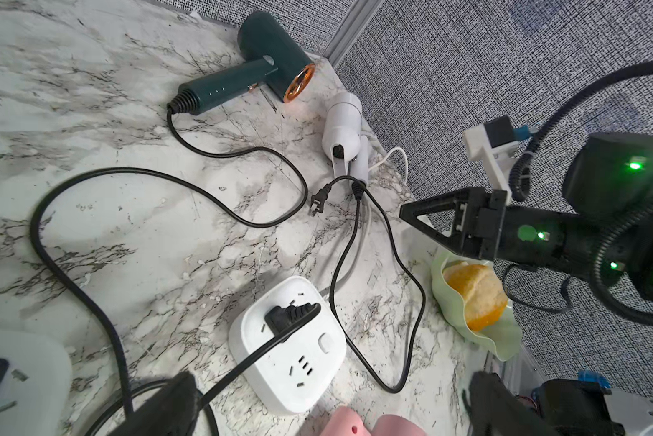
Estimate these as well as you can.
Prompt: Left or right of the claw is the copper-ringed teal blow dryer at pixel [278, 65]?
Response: left

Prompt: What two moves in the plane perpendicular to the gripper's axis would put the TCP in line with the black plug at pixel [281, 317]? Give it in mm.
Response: left by 38, down by 83

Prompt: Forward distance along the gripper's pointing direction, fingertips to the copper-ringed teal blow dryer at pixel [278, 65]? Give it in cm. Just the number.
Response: 41.1

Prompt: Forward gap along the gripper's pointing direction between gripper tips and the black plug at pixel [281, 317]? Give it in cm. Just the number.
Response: 11.6

